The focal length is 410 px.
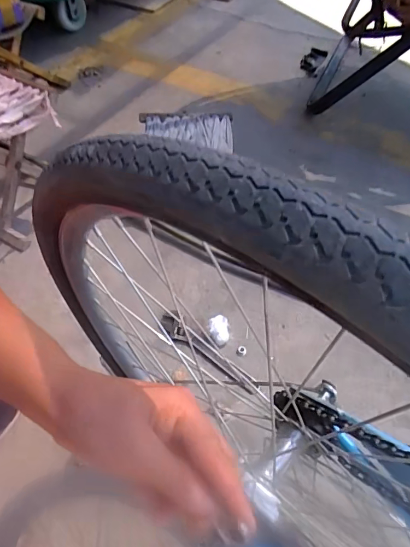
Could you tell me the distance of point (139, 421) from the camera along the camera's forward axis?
0.253 meters

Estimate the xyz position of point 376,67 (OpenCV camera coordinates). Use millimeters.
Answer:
(455, -547, 1092)

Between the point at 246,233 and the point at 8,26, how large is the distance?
1349 mm

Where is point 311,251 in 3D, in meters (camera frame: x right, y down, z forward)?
(0.031, -0.006, 0.120)

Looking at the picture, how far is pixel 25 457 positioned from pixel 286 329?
1.815ft

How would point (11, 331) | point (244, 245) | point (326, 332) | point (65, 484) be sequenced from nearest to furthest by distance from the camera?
point (244, 245) → point (11, 331) → point (65, 484) → point (326, 332)

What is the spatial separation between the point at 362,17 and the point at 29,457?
160.5 centimetres

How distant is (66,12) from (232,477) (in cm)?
178.7

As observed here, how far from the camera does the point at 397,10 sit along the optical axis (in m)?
0.991

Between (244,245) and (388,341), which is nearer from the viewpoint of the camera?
(388,341)

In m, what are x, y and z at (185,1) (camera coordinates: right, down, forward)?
(-0.082, -1.148, 1.737)

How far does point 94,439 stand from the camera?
0.828 ft

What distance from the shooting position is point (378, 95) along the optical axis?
53.98 inches

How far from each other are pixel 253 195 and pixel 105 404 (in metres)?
0.179

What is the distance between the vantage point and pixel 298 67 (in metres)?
1.463

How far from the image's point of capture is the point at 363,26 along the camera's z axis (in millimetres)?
1401

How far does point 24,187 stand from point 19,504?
78.6 centimetres

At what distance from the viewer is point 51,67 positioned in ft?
4.873

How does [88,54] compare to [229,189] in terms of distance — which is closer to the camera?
[229,189]

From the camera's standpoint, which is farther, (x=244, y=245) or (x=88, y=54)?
(x=88, y=54)

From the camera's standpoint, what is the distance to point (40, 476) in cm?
70.6

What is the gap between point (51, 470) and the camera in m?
0.712

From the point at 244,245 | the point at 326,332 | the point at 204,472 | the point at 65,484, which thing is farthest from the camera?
the point at 326,332
